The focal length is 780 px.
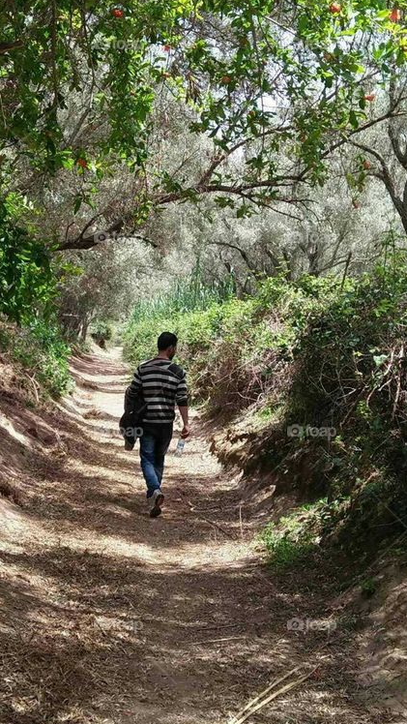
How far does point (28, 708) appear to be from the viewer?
4.07m

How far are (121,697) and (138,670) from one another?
0.43m

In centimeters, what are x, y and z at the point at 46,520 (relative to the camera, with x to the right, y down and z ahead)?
(-169, 171, 833)

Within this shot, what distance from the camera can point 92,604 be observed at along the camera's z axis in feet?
19.4

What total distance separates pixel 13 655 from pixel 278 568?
2846mm

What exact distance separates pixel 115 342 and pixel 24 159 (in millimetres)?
63058

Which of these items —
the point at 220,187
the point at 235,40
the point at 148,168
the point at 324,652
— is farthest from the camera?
the point at 148,168

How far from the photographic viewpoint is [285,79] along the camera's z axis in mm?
7734

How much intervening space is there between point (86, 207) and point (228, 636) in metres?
14.0

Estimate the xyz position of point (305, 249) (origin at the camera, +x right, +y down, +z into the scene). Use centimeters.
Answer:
(396, -440, 3070)

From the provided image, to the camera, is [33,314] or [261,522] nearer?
[33,314]

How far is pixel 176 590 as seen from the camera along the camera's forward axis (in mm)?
6532

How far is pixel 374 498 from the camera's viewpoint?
6161 mm

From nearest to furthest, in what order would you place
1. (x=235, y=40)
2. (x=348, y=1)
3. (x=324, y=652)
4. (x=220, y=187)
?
(x=348, y=1) → (x=324, y=652) → (x=235, y=40) → (x=220, y=187)

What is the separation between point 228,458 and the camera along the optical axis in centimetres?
1140

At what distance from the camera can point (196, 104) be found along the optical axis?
7760 millimetres

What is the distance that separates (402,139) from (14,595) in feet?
52.5

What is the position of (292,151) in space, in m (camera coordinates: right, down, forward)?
(0.98, -2.32, 8.66)

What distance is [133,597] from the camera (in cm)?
618

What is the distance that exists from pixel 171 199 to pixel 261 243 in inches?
800

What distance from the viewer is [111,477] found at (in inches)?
449
